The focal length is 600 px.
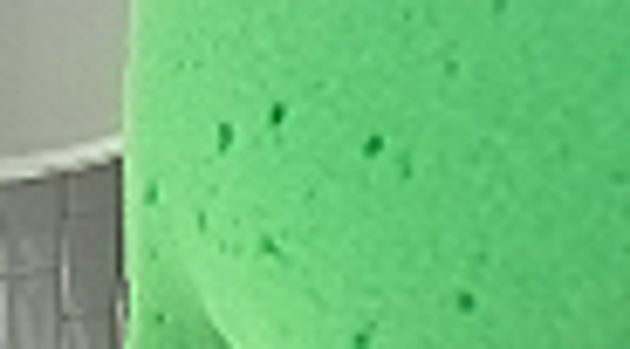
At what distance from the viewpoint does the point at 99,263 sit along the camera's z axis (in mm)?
817

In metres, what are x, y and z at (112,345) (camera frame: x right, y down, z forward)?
(-0.305, 0.258, 0.878)

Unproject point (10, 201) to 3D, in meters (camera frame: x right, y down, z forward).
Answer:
(-0.375, 0.034, 0.709)

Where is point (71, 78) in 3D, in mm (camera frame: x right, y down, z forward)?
(-171, -68, 410)

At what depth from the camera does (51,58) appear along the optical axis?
0.404m

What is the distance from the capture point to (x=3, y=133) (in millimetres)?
395

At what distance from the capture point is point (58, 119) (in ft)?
1.343

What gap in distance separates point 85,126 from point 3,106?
5.5cm

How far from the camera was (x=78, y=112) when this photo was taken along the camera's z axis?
0.414 metres

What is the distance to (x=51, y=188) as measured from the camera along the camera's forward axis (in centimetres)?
72.9

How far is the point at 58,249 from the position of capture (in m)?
0.773

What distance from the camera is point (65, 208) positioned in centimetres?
75.7

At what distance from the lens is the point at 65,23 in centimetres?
40.5
